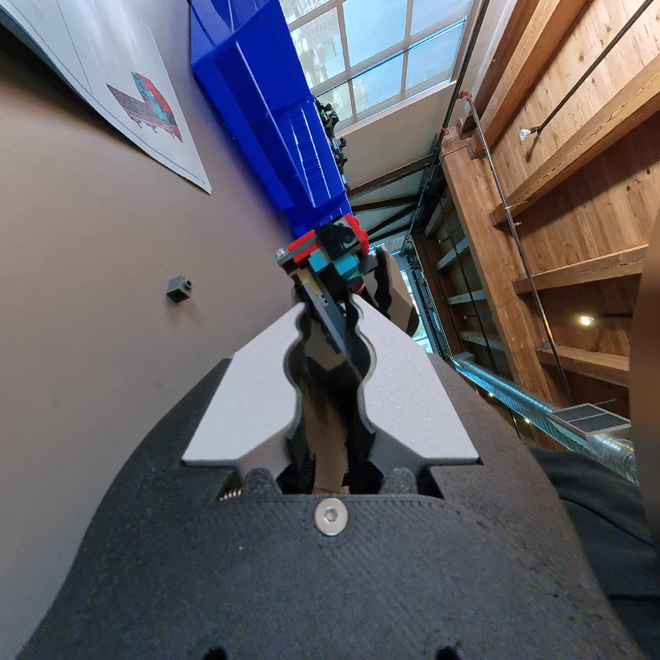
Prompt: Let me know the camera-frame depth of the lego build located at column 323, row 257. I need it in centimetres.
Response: Roughly 13.5 centimetres.

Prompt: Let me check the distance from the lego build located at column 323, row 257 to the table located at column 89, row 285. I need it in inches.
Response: Roughly 3.7 inches.

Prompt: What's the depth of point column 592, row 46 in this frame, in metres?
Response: Roughly 2.529 metres.

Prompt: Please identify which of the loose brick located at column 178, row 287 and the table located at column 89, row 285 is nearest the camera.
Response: The table.

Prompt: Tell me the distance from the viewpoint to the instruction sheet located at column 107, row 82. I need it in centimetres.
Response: Roughly 14.5 centimetres.

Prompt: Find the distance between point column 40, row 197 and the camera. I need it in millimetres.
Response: Roughly 97 millimetres.

